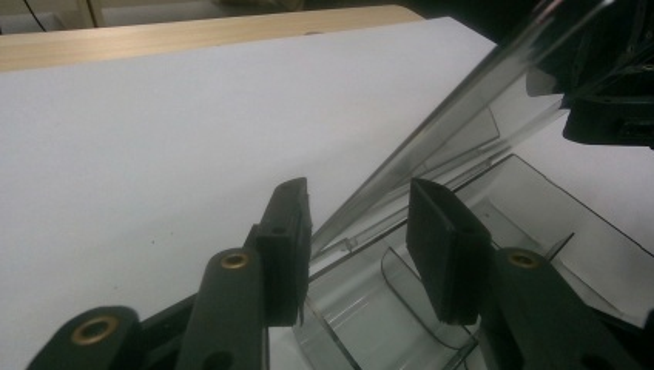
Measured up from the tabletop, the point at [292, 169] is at zero centimetres.
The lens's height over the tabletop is seventeen centimetres.
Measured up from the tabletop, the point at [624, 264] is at three centimetres.
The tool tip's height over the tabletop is eight centimetres.
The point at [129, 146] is zero centimetres above the tabletop.
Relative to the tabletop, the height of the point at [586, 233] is three centimetres.
